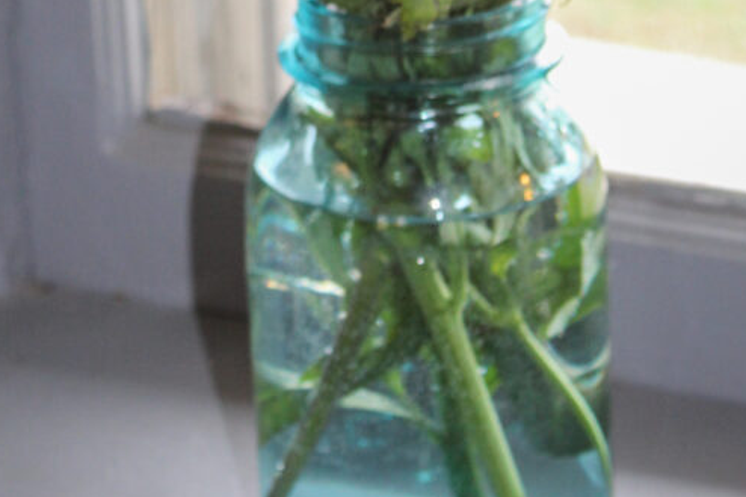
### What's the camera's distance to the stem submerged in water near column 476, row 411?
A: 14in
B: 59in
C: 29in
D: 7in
C

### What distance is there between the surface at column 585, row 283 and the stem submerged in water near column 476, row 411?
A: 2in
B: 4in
A

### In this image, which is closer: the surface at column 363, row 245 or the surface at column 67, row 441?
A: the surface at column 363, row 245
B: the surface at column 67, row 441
A

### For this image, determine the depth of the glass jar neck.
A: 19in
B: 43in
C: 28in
C

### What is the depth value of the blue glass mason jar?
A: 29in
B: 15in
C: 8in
A

